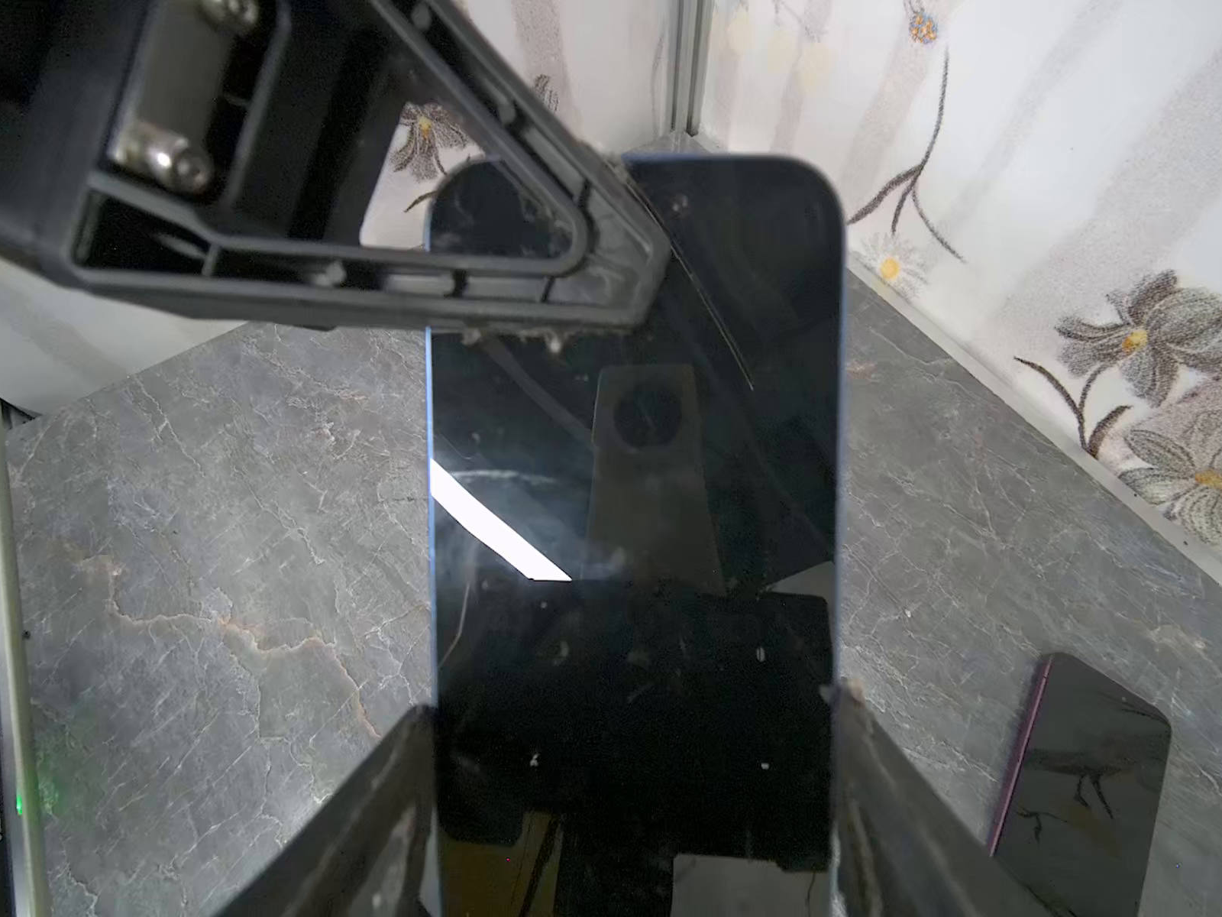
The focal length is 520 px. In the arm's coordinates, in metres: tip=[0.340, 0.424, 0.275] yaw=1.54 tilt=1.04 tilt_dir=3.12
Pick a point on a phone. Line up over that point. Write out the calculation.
Phone: pixel (638, 476)
Going straight down, the gripper lands at: (622, 736)
Gap right in the image ≈ 0.004 m
Gap up in the image ≈ 0.038 m
Image right, in the arm's axes = (cos(yaw), sin(yaw)) = (cos(1.54), sin(1.54)) = (0.031, 1.000)
Image up, in the arm's axes = (-sin(yaw), cos(yaw)) = (-1.000, 0.031)
Move = gap right × image right + gap up × image up = 0.004 × (0.031, 1.000) + 0.038 × (-1.000, 0.031) = (-0.038, 0.005) m
Target = tip + move = (0.340, 0.424) + (-0.038, 0.005) = (0.302, 0.429) m
Distance to move = √((-0.038)² + 0.005²) = 0.038 m
Lined up before the move (within 0.02 m)? 0.038 ≥ 0.02, so no
